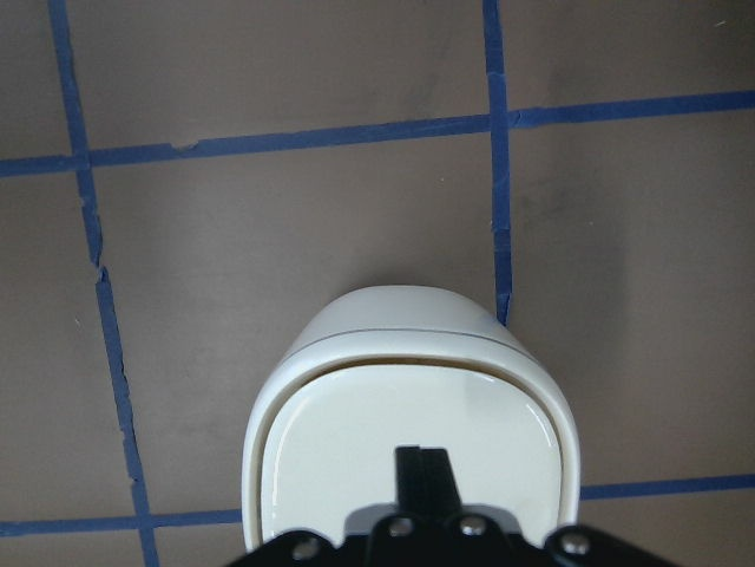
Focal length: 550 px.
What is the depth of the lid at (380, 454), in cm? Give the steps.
Physical span ≈ 11.0 cm
Edge pixels: (263, 454), (559, 454)
Span in pixels = 559 - 263 = 296 px
Depth = focal length * physical span / span in pixels = 550 * 11.0 / 296 = 20.4 cm
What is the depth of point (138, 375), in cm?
34.2
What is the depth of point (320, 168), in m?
0.315
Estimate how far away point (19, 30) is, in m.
0.301
